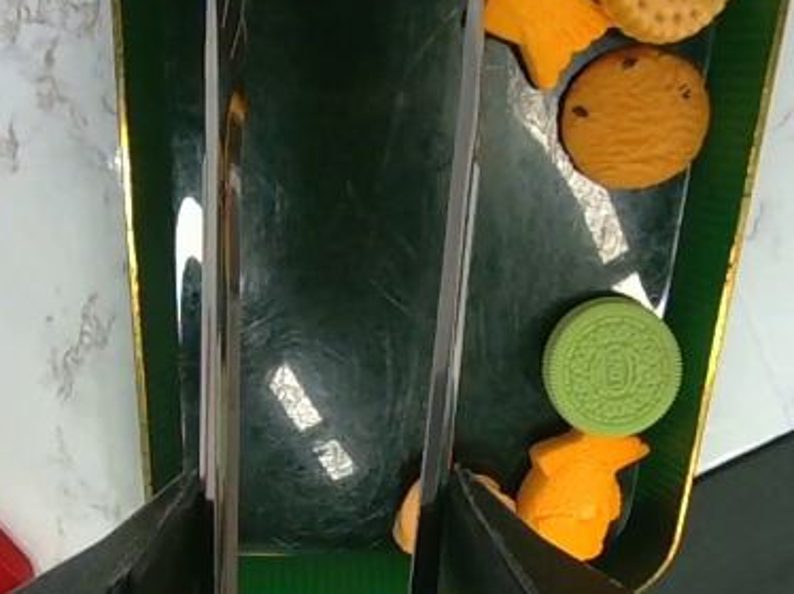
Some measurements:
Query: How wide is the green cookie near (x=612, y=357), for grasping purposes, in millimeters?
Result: 44 mm
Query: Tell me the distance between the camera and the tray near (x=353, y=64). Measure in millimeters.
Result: 244 mm
